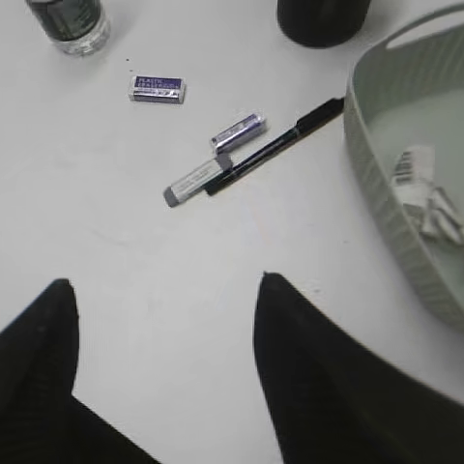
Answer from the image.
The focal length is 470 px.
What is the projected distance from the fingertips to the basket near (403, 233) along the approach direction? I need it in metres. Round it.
0.16 metres
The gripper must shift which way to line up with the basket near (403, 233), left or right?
Right
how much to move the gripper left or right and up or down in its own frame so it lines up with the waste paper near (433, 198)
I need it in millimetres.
Right: 191 millimetres; down: 56 millimetres
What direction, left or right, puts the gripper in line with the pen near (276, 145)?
Right
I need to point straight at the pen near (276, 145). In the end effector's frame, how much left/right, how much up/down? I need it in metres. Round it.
Right: 0.09 metres; down: 0.03 metres
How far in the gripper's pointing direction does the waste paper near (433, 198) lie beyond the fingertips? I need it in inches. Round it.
8 inches
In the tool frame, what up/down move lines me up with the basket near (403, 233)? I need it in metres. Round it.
Down: 0.06 metres
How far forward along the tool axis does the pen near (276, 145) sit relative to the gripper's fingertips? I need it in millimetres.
271 millimetres
